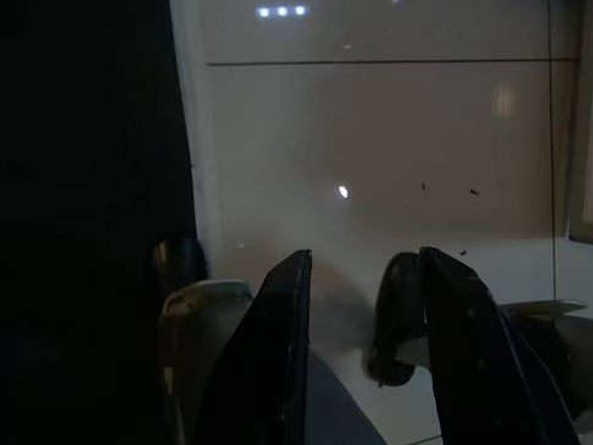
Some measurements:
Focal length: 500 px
Please determine whether point (570,258) is closer to the camera than point (234,229). (Y/N) -> N
Please determine whether point (208,206) is closer to the camera than point (588,187). (Y/N) -> Y
Please determine whether point (206,168) is closer to the camera than point (278,306). (Y/N) -> N
Checking: how far is point (208,206) from point (570,258)? -> 64.0cm
Guess how far point (398,70) is from the lens. -> 72.2cm
